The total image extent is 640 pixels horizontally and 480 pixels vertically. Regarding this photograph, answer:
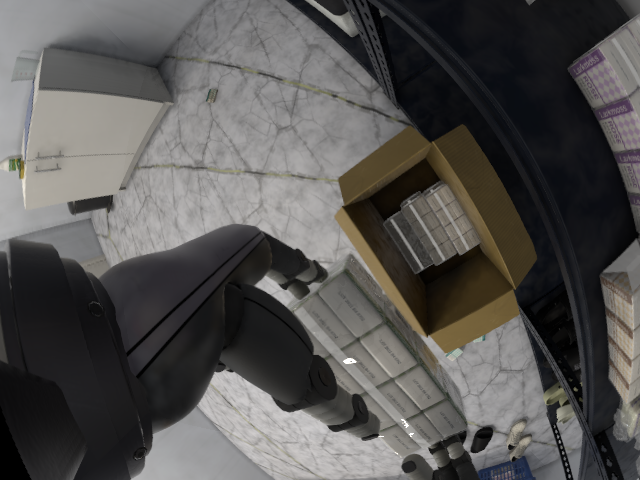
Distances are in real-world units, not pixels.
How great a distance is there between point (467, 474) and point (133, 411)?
0.891ft

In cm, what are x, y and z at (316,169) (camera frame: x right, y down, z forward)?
(-1.3, -27.0, 95.3)

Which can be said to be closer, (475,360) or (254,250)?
(254,250)

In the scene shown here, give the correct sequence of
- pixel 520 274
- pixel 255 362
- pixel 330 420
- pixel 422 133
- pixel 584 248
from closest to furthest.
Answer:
pixel 255 362
pixel 330 420
pixel 584 248
pixel 520 274
pixel 422 133

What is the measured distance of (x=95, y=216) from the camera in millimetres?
1788

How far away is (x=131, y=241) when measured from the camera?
155.9 centimetres

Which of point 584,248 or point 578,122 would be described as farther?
point 584,248

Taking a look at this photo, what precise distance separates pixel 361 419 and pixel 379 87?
3.170ft

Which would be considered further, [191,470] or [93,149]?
[191,470]

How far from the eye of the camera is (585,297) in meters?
0.176

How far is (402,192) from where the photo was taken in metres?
0.855

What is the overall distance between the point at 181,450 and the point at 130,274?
2.504 metres

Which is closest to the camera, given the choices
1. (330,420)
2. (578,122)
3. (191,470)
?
(330,420)

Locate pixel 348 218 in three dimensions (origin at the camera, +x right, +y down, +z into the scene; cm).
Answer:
(6.7, -5.0, 59.3)

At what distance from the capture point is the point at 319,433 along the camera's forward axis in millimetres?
1317

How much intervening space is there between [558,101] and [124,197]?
217.1cm

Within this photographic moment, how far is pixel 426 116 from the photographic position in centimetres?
69.6

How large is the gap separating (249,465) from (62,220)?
294.6 cm

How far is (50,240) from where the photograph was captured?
137.6 cm

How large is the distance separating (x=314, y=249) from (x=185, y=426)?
2045 mm

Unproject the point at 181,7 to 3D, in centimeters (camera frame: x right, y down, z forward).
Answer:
(-77.7, -130.5, 85.2)

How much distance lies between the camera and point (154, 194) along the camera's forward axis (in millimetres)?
1338

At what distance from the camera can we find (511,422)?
85.5 centimetres
